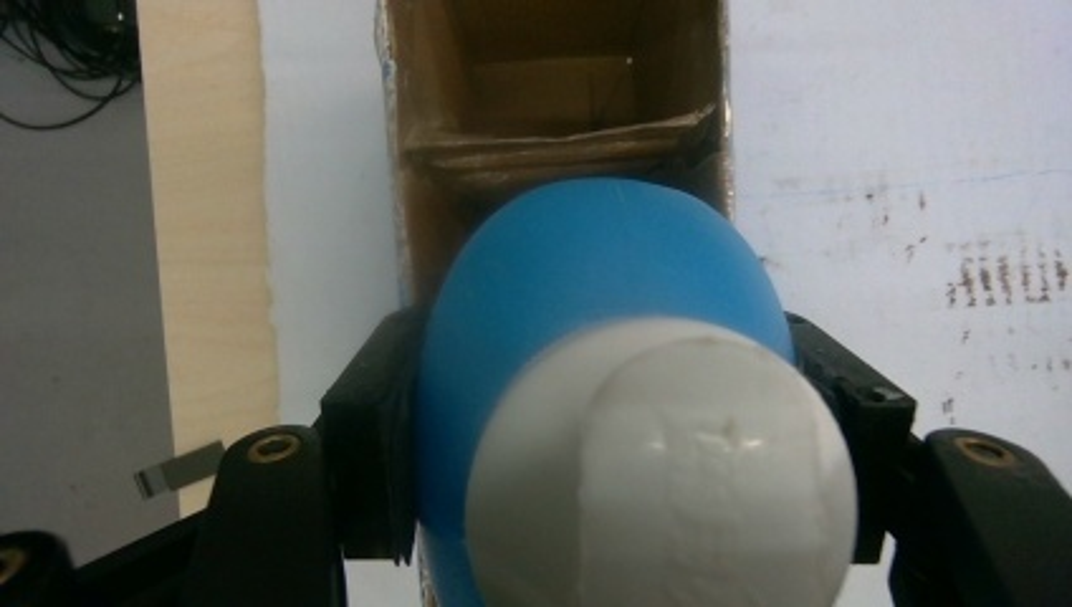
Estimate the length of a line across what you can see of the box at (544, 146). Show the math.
Real size ≈ 10.4 cm
Endpoints: (393, 151), (727, 141)
Size in the image = √((727 - 393)² + (151 - 141)²) = 334 px
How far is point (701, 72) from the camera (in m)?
0.18
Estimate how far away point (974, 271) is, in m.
0.33
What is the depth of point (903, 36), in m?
0.33
